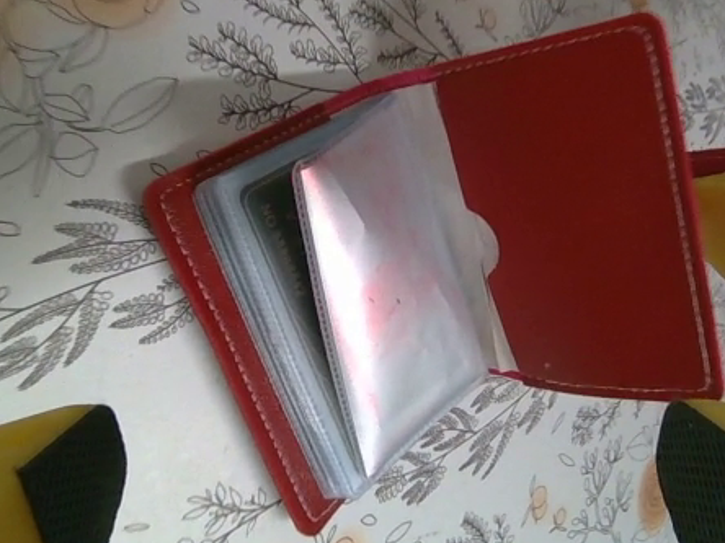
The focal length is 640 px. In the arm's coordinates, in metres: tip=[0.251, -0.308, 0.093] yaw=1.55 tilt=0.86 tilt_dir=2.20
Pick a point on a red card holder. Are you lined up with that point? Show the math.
Red card holder: at (562, 124)
Spot straight below the gripper: (168, 353)
Error right in the image: about 0.078 m
Error up in the image: about 0.055 m
Image right, in the arm's axes = (cos(yaw), sin(yaw)) = (cos(1.55), sin(1.55)) = (0.021, 1.000)
Image up, in the arm's axes = (-sin(yaw), cos(yaw)) = (-1.000, 0.021)
Move = error right * image right + error up * image up = 0.078 * (0.021, 1.000) + 0.055 * (-1.000, 0.021) = (-0.053, 0.079) m
Goal = tip + move = (0.251, -0.308) + (-0.053, 0.079) = (0.198, -0.229) m
Distance to move = sqrt((-0.053)^2 + 0.079^2) = 0.095 m
Lined up (within 0.02 m)? 0.095 >= 0.02, so no
